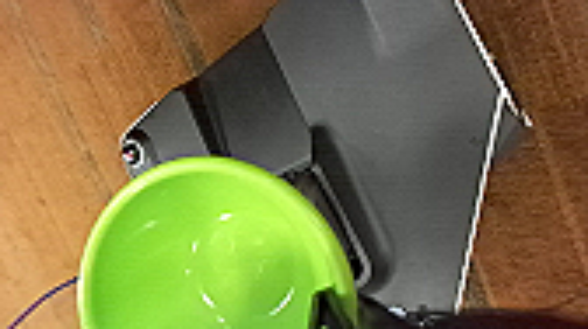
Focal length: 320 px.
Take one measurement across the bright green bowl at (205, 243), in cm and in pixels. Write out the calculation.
True size ≈ 11.1 cm
Opposite edges: (89, 243), (337, 243)
Apparent size = 337 - 89 = 248 px
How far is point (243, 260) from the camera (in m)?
0.159
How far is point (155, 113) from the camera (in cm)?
59.6
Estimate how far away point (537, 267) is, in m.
0.641
